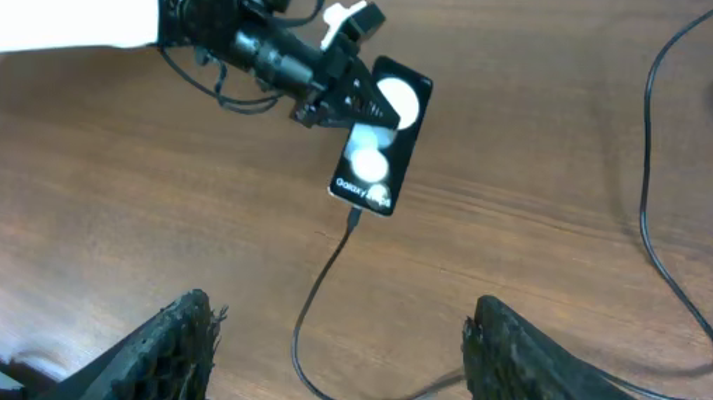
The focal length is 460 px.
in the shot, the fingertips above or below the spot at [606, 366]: above
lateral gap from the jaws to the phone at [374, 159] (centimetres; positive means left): -3
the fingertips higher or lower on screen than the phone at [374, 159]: lower
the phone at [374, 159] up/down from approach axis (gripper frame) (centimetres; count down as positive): 13
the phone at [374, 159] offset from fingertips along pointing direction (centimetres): 34
